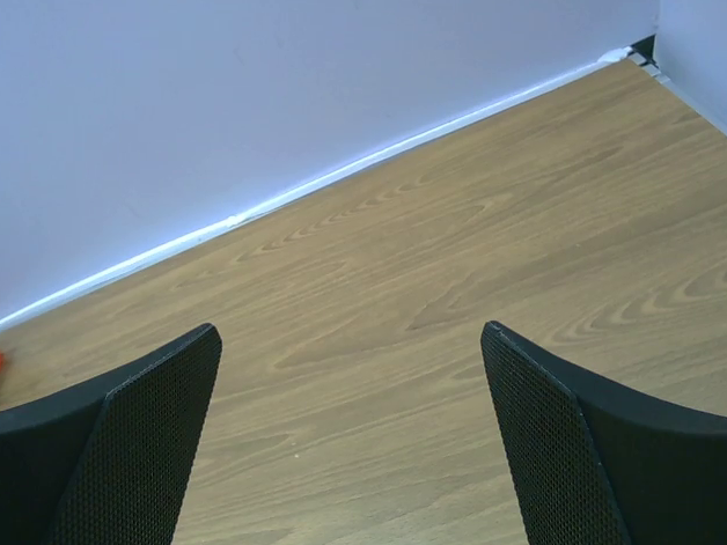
Compared to the surface at 286,245, how much farther from the lens is the surface at 138,256, in cm? No need to be exact.
13 cm
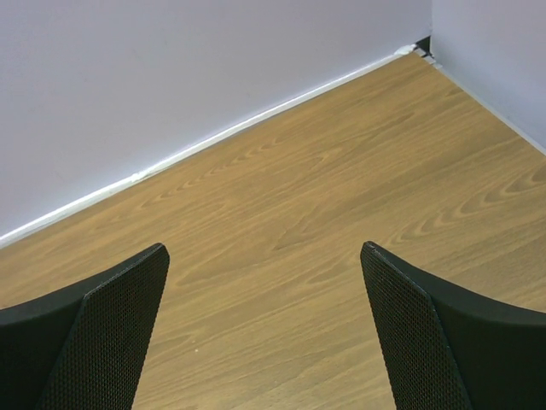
Compared to the surface at 283,369, how much farther from the lens is the surface at 357,17, in cm? No need to be exact.
19 cm
